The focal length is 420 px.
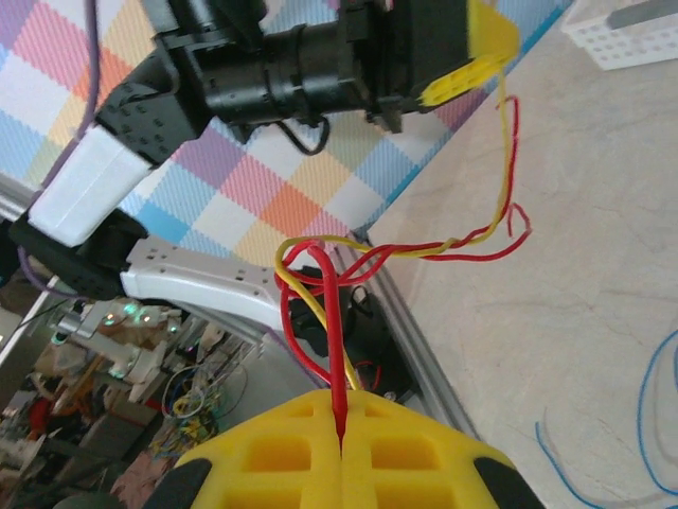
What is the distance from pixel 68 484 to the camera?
3.041m

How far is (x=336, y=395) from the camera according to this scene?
8.3cm

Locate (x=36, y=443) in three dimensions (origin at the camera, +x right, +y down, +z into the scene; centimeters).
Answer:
(-186.4, 117.6, 258.5)

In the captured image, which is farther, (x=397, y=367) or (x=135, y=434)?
(x=135, y=434)

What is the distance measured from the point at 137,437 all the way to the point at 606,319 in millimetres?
4065

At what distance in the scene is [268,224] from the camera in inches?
31.01

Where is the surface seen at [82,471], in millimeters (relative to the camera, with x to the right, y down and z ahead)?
(-1917, 1637, 3136)

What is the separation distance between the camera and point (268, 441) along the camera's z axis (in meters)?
0.071

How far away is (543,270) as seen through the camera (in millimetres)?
421

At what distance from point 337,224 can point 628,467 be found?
23.71 inches

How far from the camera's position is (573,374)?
343mm

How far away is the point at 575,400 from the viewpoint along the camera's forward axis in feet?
1.088

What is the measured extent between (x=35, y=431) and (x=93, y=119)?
3622 millimetres

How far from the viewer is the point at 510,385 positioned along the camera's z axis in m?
0.384

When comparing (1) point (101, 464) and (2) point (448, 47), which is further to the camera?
(1) point (101, 464)

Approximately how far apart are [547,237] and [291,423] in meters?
0.438

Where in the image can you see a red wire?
(336, 351)

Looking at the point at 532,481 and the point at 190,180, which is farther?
the point at 190,180
